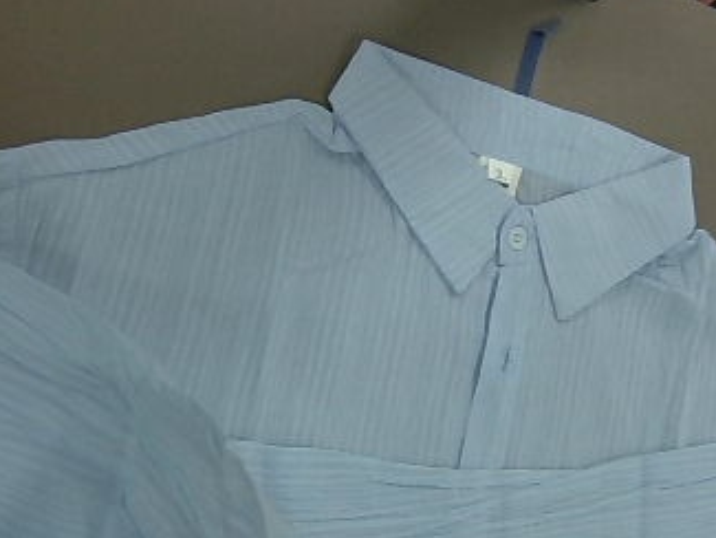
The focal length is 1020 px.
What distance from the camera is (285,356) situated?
504mm

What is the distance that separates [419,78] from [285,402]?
185 millimetres

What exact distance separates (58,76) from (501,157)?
0.228 meters

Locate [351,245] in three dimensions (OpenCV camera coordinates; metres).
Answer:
(-0.003, -0.011, 0.525)

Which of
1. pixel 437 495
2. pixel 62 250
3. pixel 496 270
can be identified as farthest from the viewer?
pixel 496 270

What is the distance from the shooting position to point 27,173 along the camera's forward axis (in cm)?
48.0

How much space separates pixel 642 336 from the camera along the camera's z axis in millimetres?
572

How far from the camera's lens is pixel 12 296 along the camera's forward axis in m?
0.428

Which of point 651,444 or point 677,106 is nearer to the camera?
point 651,444

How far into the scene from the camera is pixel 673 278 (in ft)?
1.909

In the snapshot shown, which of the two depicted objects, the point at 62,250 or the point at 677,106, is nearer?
the point at 62,250

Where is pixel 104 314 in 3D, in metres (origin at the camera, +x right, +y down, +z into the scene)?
(-0.116, 0.021, 0.480)

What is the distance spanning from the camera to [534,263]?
0.557 meters

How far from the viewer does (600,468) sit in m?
0.549

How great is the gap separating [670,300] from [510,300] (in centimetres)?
10.3

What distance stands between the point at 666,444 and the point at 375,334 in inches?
7.21

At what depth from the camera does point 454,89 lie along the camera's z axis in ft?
1.830

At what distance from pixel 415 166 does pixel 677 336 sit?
0.598 feet

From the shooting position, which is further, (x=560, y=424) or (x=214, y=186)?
(x=560, y=424)

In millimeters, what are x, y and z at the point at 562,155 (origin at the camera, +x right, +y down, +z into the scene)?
(114, -63, 574)

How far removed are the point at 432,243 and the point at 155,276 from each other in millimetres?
144

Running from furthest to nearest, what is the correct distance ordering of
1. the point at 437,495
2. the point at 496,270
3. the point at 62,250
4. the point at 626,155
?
the point at 626,155 → the point at 496,270 → the point at 437,495 → the point at 62,250

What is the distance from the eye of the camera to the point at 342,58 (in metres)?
0.542
